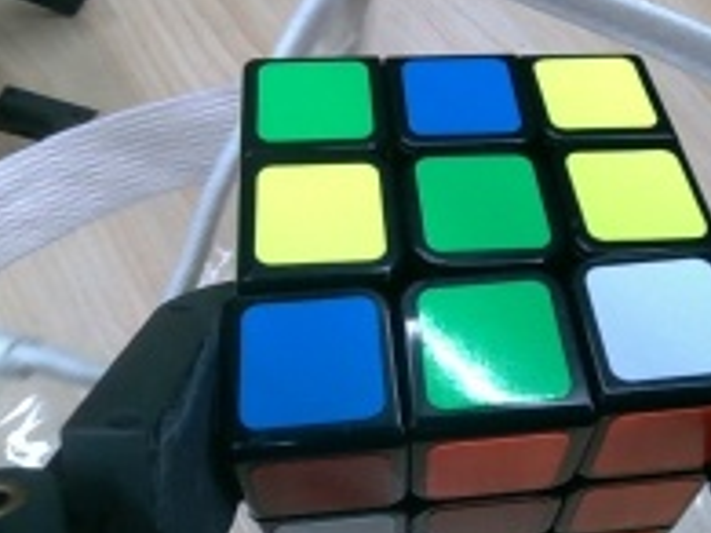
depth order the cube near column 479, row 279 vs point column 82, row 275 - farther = point column 82, row 275
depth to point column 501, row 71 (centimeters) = 11
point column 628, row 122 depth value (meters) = 0.10
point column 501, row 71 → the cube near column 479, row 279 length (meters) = 0.04
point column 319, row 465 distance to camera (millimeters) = 80
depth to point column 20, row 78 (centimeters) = 39
